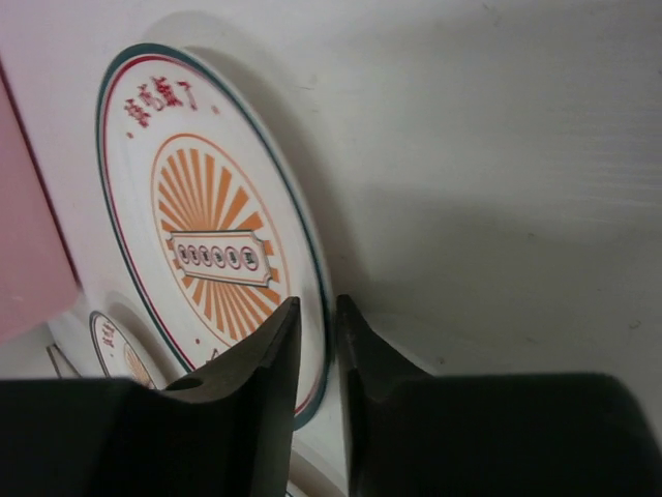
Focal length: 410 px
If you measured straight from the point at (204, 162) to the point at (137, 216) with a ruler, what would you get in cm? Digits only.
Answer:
9.0
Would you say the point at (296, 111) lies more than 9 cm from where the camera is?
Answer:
yes
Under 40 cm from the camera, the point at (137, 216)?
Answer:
yes
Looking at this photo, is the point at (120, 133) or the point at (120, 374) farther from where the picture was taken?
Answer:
point at (120, 374)
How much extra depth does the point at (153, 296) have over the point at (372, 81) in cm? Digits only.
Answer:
15.5
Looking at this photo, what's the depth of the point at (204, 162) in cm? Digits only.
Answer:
17.3
